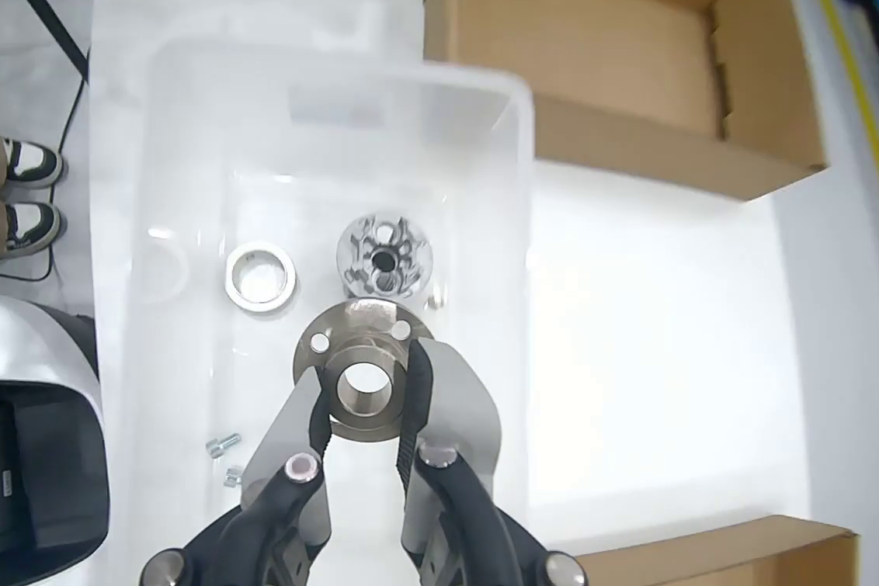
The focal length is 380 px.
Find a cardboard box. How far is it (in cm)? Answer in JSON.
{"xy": [661, 61], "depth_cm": 32.8}
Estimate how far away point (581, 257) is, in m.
0.301
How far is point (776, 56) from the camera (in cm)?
28.4
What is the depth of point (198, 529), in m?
0.249
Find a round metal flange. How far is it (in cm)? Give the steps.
Location: (272, 294)
Edges: (224, 277), (296, 277)
Span in the image = 296 - 224 = 72 px
Physical span ≈ 4.8 cm
Depth = focal length * physical span / span in the image = 380 * 4.8 / 72 = 25.3 cm
